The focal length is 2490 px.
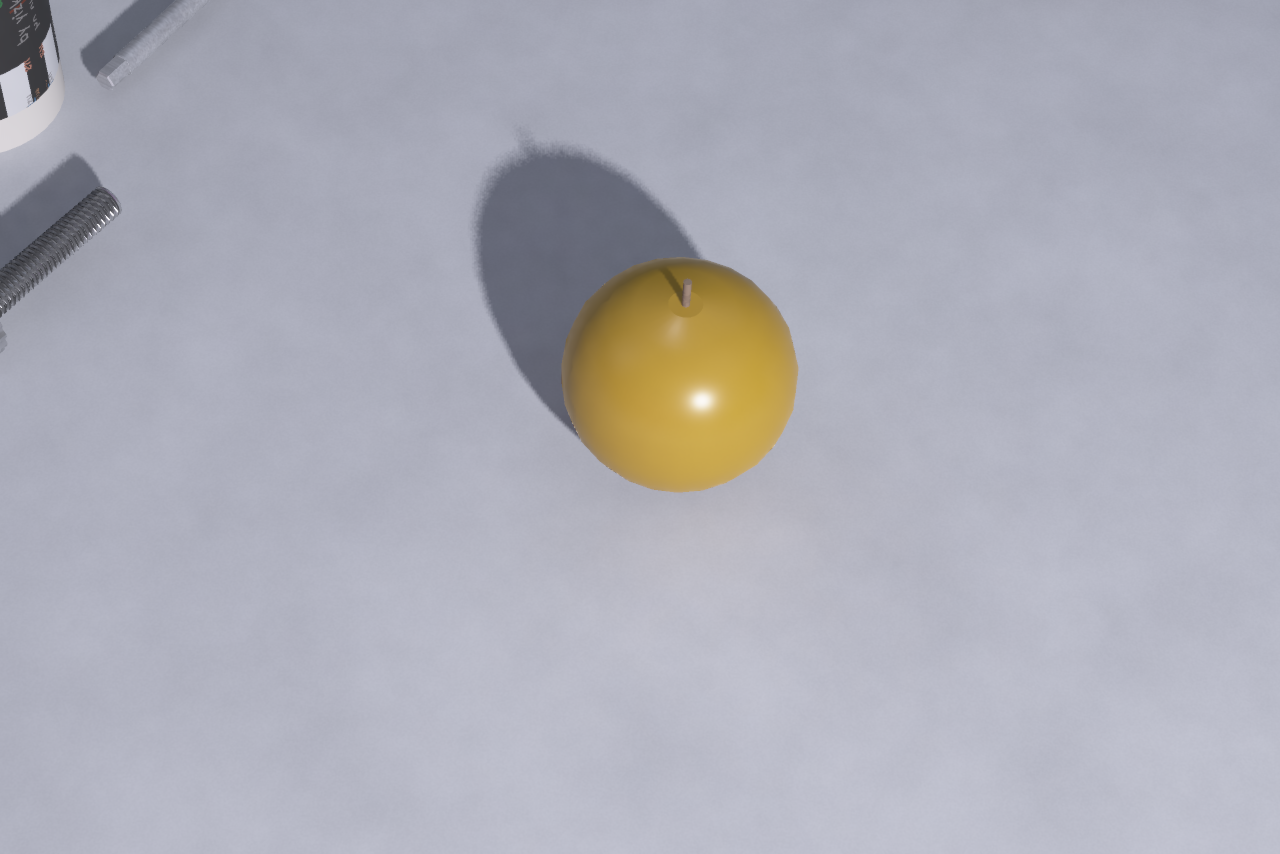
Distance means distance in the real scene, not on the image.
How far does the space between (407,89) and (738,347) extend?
0.209 metres

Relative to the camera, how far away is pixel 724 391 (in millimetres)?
738

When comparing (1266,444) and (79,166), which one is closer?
(1266,444)

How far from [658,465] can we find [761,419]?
0.034 m

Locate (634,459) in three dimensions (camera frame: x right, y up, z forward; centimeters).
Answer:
(-0.2, -1.0, 75.0)

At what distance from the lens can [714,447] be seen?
29.30 inches

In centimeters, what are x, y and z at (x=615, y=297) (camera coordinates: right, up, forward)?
(-0.7, 3.9, 75.2)

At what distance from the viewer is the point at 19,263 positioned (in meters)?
0.806

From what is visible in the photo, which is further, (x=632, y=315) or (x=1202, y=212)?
(x=1202, y=212)

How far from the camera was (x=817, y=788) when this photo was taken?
0.723 metres

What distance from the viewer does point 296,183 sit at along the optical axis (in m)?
0.859

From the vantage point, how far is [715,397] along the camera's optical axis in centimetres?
73.7

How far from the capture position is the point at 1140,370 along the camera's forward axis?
82.4cm

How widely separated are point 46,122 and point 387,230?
0.129 metres

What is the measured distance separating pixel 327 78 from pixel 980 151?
23.4 cm

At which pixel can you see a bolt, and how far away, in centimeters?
(55, 248), 81.3 centimeters

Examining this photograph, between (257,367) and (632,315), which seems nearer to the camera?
(632,315)

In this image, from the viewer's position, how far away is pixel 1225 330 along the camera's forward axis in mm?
836
